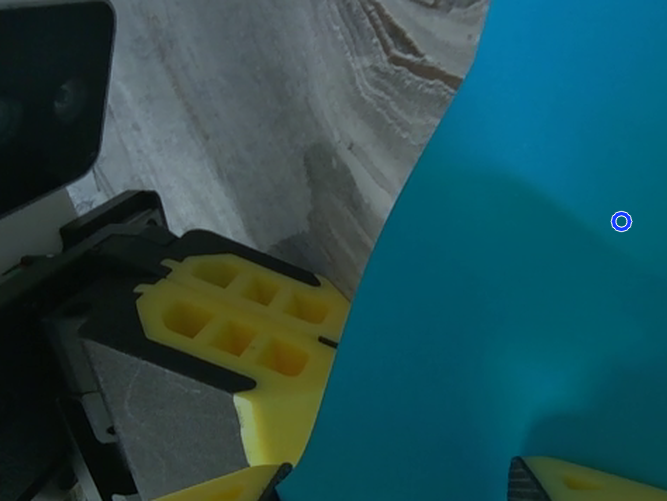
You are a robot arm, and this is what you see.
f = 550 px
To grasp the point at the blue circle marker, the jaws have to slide right.
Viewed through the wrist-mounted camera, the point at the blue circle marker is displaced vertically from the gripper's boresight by 4.9 cm up.
